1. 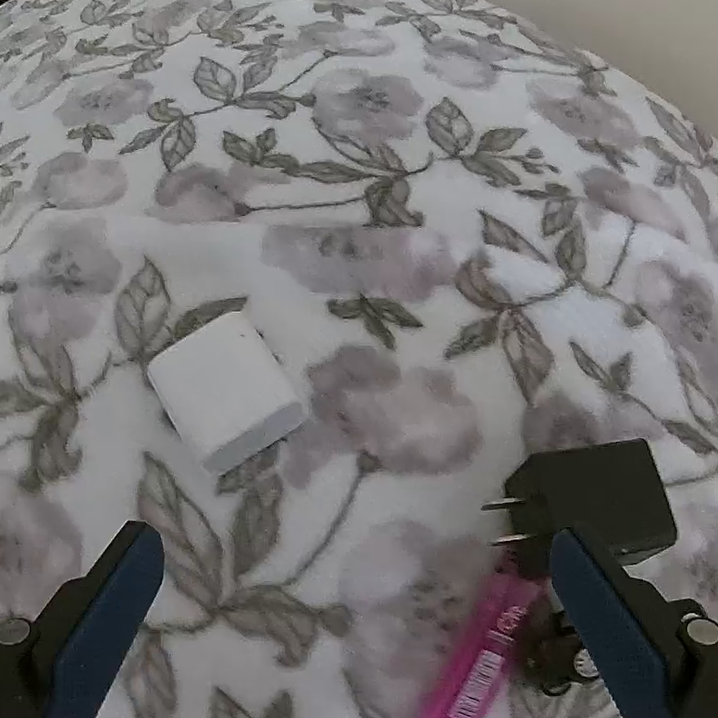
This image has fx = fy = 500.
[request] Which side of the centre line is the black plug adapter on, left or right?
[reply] right
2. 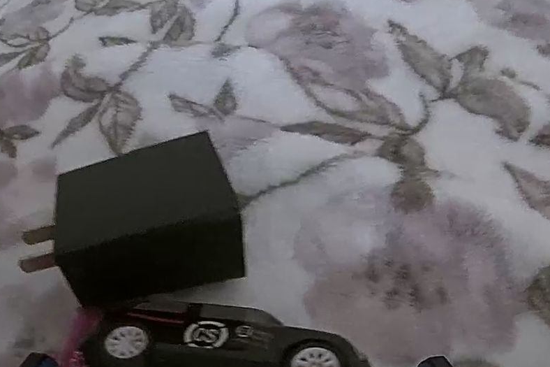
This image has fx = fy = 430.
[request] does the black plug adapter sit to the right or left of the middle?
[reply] left
